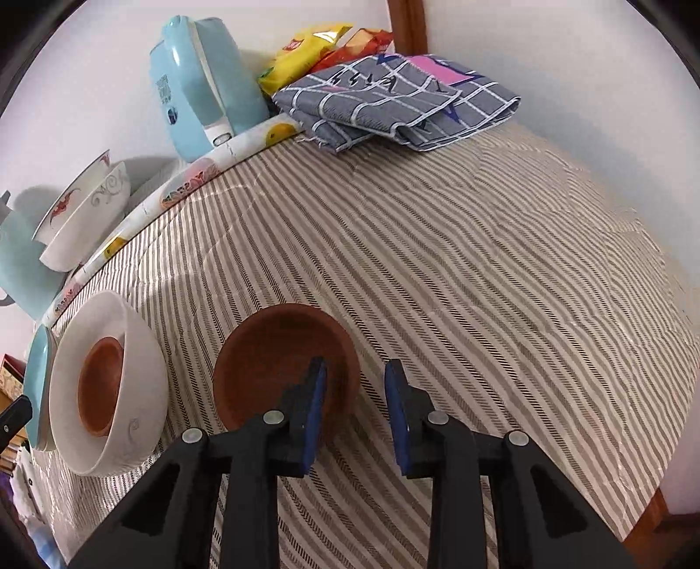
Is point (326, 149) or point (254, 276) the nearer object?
point (254, 276)

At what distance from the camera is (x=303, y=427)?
0.074 m

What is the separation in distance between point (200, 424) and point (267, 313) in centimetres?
8.6

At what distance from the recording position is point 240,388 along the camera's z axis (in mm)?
121

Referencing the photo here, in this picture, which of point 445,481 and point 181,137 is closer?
point 445,481

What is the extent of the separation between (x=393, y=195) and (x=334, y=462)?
189 mm

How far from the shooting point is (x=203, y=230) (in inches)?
8.62

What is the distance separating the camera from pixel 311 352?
0.129m

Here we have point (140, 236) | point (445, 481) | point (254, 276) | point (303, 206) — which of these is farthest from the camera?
point (140, 236)

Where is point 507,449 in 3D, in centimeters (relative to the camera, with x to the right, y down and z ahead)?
(4.5, 4.5, 6.1)

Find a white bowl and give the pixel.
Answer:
(131, 420)

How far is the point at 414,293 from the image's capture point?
0.156 meters

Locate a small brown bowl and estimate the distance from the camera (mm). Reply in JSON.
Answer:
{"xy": [280, 355], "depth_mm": 132}

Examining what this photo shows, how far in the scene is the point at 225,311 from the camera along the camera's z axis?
0.553ft

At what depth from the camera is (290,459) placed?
0.063 m

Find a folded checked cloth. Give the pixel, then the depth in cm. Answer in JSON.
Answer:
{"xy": [393, 101], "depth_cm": 21.6}

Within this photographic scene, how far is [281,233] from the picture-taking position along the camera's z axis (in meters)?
0.197

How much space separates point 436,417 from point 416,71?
375 mm

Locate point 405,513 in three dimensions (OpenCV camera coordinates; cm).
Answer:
(2.4, 10.3, 9.7)
